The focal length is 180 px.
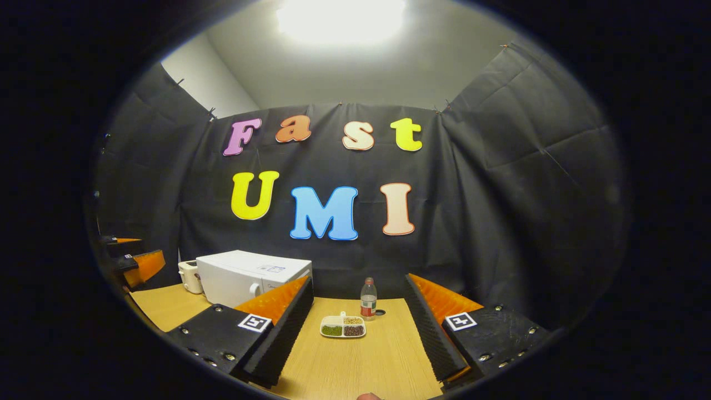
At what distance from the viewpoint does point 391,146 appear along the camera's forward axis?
0.983 m

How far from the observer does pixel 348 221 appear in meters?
0.878

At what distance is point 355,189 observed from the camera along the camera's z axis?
91.5cm

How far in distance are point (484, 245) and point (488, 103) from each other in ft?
2.685

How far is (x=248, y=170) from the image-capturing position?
3.036 feet

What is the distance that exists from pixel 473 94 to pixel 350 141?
33.03 inches

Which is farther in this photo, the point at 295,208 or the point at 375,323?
the point at 295,208

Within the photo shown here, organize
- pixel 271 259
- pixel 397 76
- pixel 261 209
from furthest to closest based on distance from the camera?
pixel 397 76
pixel 261 209
pixel 271 259

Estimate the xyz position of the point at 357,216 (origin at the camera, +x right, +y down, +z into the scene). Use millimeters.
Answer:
(5, 73, 883)

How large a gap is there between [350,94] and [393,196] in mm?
2169

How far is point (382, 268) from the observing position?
2.688 feet

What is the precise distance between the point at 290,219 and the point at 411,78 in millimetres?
2339

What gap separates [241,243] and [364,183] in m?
0.792

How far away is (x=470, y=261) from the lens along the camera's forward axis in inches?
28.04

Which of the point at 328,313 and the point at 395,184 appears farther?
the point at 395,184

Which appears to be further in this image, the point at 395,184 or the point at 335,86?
the point at 335,86

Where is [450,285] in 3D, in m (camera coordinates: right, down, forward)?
(0.506, 0.498, 0.762)

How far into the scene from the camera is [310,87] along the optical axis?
1.962 m

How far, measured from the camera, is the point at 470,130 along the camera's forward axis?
2.534 feet

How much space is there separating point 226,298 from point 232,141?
1.113 metres

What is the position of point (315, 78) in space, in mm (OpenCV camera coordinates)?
(-551, -1927, 1785)

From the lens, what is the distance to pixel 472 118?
0.736m

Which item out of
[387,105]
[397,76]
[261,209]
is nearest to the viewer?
[261,209]
